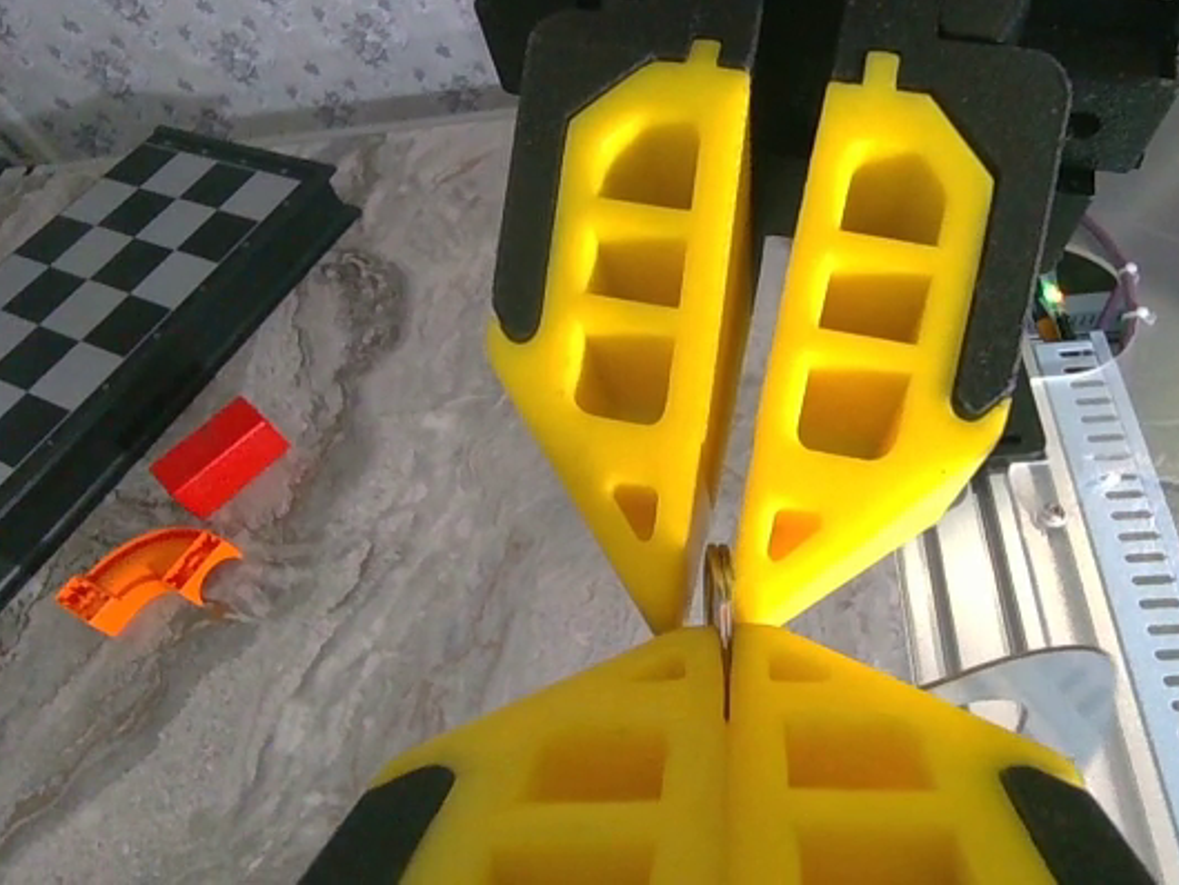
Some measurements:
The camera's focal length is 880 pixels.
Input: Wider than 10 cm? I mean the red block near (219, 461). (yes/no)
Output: no
